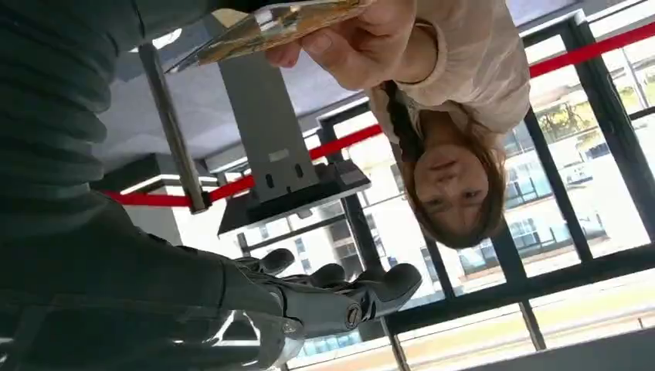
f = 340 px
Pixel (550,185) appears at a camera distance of 3.14 m.
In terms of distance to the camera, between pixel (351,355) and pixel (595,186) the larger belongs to pixel (351,355).
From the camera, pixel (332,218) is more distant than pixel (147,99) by 1.61 m.
